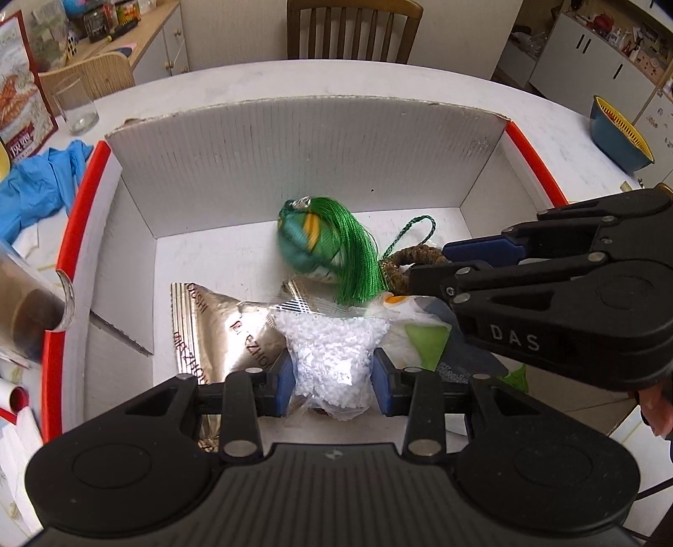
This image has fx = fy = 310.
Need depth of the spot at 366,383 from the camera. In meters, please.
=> Around 0.142 meters
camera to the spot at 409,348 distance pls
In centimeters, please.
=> Around 16.2 centimeters
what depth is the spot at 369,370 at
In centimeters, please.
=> Around 14.3 centimeters
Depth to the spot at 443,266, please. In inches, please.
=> Around 5.8 inches
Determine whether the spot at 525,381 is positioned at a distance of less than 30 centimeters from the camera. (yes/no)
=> Yes
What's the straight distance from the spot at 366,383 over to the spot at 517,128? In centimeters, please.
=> Around 20.1 centimeters
